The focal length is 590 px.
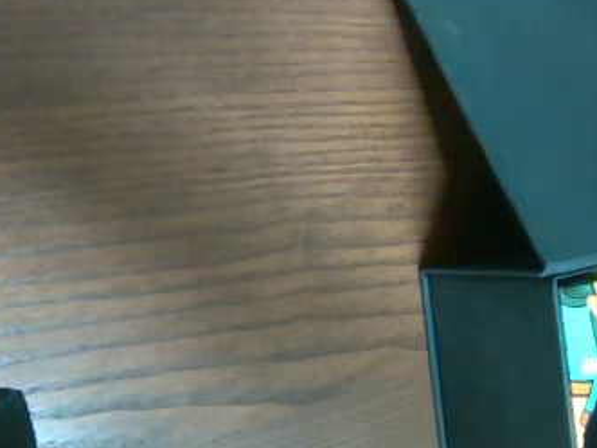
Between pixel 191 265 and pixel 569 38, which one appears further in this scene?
pixel 569 38

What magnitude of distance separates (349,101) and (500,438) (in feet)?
0.541

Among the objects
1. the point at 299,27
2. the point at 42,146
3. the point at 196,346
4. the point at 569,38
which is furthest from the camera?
the point at 569,38

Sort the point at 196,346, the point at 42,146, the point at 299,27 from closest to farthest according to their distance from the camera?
the point at 42,146
the point at 196,346
the point at 299,27

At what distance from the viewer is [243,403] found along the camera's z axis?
0.821ft

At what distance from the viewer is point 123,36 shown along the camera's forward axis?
23.5 centimetres

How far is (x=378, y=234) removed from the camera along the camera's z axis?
0.918 ft

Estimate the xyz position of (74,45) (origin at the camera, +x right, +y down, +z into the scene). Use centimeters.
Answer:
(-8.8, -7.0, 22.8)

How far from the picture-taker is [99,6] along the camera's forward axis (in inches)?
9.14

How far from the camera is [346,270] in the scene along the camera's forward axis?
0.272 meters

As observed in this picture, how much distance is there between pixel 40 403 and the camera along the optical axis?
219 millimetres

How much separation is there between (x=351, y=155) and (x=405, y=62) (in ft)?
0.190

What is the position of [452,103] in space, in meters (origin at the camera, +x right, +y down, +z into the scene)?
(0.079, -0.062, 0.300)

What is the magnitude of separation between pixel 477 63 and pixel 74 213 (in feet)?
0.598

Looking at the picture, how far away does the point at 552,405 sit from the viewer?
0.224 meters

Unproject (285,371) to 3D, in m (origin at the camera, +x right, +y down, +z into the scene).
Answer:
(-0.006, 0.065, 0.258)

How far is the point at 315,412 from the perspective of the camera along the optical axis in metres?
0.264

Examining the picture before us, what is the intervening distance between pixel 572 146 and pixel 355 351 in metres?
0.133

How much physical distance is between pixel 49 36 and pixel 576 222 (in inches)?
8.57

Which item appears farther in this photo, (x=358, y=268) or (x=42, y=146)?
(x=358, y=268)

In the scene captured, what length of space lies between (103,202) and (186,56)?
7.0cm

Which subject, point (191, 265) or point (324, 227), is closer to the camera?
point (191, 265)

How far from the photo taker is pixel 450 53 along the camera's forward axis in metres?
0.257
